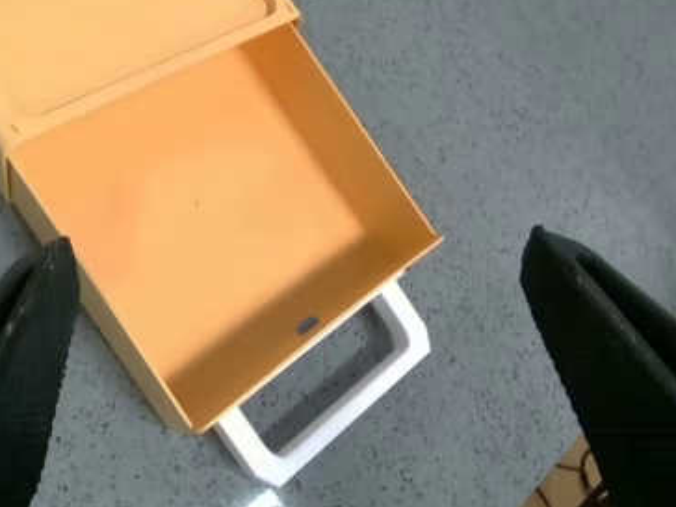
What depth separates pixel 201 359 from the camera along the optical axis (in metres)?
0.353

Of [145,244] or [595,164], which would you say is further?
[595,164]

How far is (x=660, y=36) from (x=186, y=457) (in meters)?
0.613

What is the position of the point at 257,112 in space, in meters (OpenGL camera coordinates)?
(-0.057, 0.097, -0.414)

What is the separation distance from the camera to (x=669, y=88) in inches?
25.04

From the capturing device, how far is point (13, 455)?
80 mm

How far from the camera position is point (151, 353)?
340mm

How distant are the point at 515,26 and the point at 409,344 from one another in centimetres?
32.9

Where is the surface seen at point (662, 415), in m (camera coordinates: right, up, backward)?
(0.043, -0.022, -0.085)

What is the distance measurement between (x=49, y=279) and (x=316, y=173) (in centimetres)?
32.9

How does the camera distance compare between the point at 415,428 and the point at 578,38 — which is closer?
the point at 415,428

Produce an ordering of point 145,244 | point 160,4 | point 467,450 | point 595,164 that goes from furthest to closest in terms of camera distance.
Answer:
point 595,164
point 467,450
point 145,244
point 160,4

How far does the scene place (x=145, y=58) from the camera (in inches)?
12.38

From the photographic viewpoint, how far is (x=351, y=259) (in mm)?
414

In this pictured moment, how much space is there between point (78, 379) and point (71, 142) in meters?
0.144

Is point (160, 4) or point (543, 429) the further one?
point (543, 429)

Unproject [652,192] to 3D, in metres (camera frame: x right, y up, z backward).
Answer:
(0.277, 0.054, -0.581)

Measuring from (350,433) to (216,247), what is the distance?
0.147 m

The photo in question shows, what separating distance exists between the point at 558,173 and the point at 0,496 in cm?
52.1

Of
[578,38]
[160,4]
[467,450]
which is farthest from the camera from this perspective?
[578,38]

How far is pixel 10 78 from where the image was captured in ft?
0.910

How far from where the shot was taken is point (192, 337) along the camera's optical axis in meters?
0.354

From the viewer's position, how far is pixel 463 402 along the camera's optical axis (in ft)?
1.418
